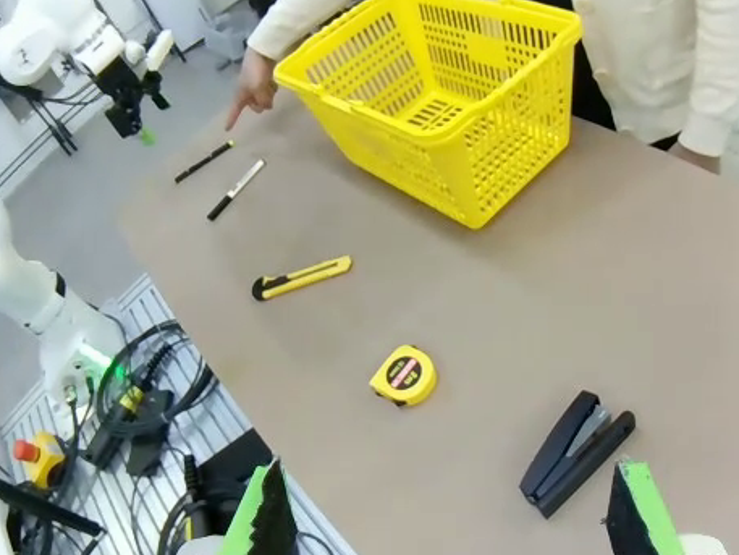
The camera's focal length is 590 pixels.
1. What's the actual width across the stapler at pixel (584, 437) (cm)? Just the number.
5.5
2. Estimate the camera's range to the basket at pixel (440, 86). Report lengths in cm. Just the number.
89.3
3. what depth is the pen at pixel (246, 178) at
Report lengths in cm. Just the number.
93.7
